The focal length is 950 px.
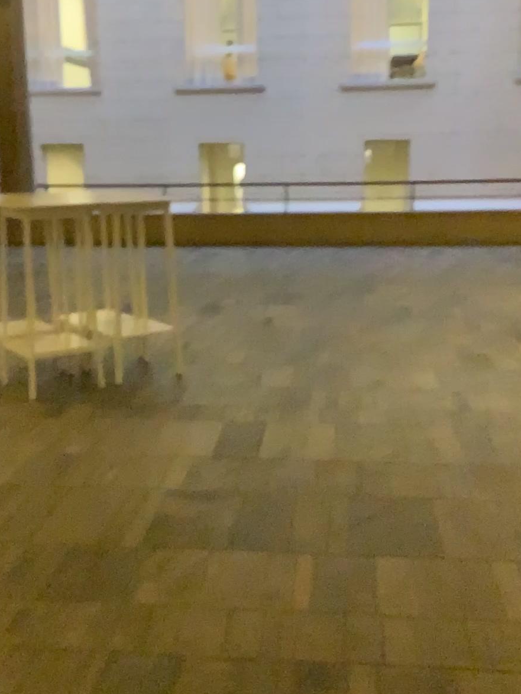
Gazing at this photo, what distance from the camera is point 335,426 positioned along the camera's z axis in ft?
16.1

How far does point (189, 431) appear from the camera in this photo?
4846 mm

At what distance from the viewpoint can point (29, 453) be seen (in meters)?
4.60

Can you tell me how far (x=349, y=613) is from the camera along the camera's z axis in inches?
125

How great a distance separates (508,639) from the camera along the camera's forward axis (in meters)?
2.99

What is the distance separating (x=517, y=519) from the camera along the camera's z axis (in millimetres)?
3881

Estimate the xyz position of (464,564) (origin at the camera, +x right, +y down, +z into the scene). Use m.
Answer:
(0.74, 0.79, 3.50)

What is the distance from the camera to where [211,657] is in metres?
2.89

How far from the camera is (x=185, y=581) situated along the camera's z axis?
3383 mm

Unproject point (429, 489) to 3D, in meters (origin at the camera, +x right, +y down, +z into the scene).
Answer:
(0.74, 0.62, 4.21)

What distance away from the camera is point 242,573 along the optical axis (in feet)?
11.3
